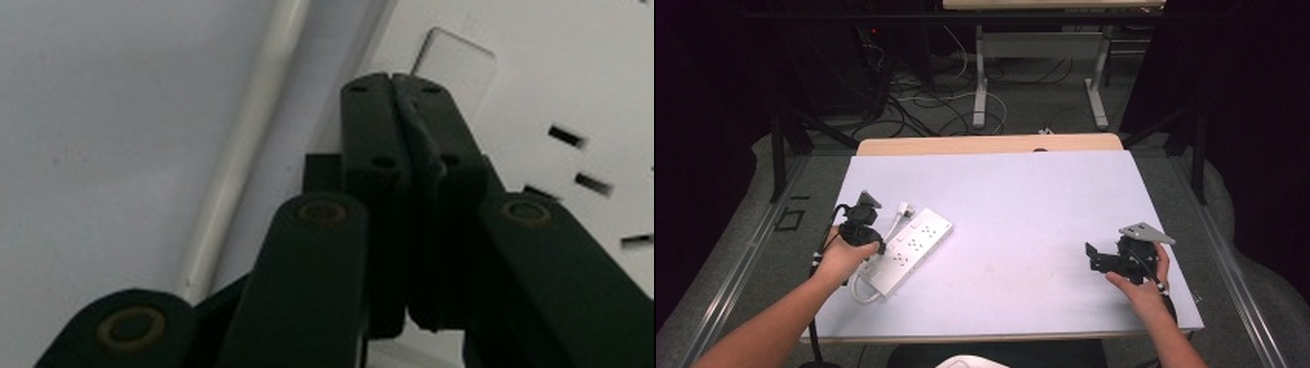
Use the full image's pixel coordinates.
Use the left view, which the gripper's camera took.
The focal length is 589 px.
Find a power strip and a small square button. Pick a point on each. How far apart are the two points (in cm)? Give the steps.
Power strip: at (638, 66), depth ≈ 11.6 cm
Small square button: at (458, 52), depth ≈ 11.1 cm
Gap in the image plane ≈ 3.7 cm
Depth gap = 11.6 − 11.1 = 0.5 cm
Total distance = √(gap in the image plane² + depth gap²) = √(3.7² + 0.5²) = 3.7 cm
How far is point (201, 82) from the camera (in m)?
0.130
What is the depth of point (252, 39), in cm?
13.1
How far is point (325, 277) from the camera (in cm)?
6.3
